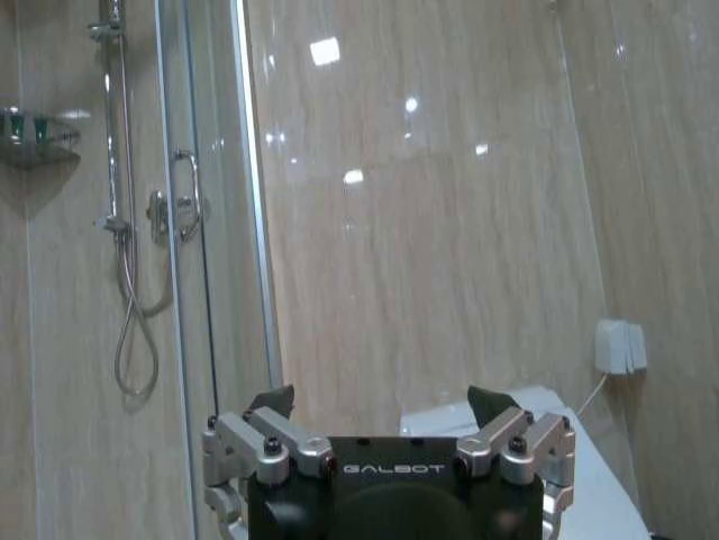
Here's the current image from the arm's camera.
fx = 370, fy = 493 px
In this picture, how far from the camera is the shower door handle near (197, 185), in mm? About 916 mm.
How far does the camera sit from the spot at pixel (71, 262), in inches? About 53.0 in.
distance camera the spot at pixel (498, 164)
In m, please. About 1.277 m.
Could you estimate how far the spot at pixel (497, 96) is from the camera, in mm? About 1294 mm.
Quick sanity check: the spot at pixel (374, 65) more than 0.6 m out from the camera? Yep.
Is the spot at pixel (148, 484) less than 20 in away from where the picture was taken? Nope.
